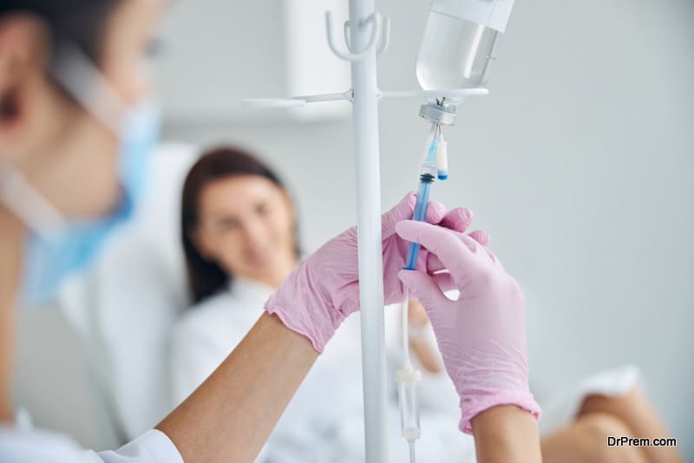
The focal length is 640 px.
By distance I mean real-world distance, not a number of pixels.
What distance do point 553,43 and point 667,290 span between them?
74 cm

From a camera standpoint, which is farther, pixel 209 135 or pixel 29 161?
pixel 209 135

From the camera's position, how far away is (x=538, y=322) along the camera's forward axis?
1850 millimetres

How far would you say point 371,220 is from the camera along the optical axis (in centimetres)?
79

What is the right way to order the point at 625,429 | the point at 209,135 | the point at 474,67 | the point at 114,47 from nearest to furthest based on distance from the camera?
the point at 114,47
the point at 474,67
the point at 625,429
the point at 209,135

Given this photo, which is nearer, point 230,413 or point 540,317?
point 230,413

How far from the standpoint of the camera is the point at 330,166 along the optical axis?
2.28 meters

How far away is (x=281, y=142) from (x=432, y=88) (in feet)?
4.97

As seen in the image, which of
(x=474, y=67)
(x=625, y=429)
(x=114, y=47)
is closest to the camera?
(x=114, y=47)

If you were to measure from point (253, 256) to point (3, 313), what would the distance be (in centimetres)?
112

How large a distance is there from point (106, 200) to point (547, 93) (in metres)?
1.23

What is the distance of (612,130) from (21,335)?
63.8 inches

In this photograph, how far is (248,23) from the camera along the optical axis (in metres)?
1.91

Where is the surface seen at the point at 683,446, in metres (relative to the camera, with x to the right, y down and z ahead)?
(0.94, 0.60, 1.79)

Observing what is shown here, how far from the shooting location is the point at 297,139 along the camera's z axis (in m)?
2.29

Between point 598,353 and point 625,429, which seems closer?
point 625,429

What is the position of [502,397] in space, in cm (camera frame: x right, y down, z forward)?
(18, 19, 75)

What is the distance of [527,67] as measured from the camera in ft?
5.17

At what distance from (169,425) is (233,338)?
2.80 feet

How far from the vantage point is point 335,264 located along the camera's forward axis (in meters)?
0.91

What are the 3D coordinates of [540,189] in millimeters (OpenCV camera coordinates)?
(519, -113, 1710)

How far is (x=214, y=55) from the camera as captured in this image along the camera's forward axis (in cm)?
190

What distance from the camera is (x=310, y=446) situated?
152cm
